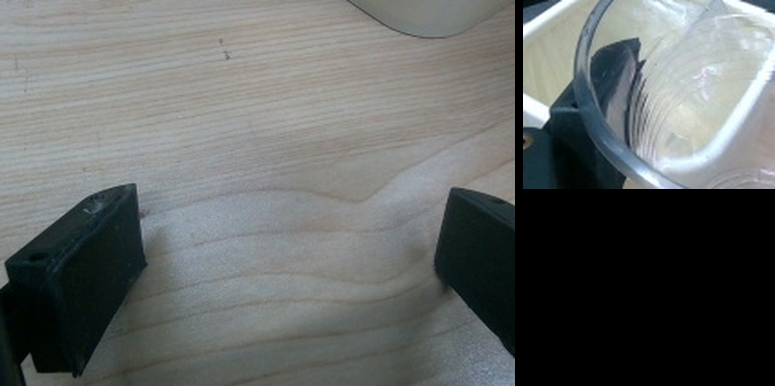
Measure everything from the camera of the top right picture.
Measured from the camera, the open cream square tub at (531,53) is 0.276 metres away.
The distance from the camera to the spot at pixel (565,119) is 0.078 metres.
Looking at the spot at pixel (551,19) and the spot at pixel (679,30), the camera sits closer to the spot at pixel (679,30).
